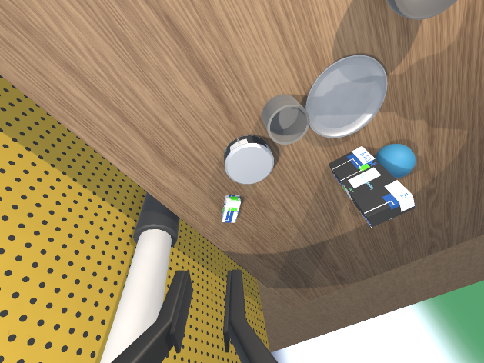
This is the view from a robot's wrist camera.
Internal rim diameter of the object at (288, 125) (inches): 2.2 inches
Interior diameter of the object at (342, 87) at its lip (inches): 5.0 inches
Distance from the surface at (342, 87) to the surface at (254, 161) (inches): 7.1 inches
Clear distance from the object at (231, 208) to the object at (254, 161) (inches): 2.2 inches
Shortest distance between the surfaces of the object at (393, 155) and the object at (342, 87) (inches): 2.6 inches
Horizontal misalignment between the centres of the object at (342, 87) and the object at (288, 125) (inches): 4.0 inches
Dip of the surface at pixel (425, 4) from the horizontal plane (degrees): 60°
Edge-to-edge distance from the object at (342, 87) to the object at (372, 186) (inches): 1.9 inches
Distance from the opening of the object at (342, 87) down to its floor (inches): 0.4 inches
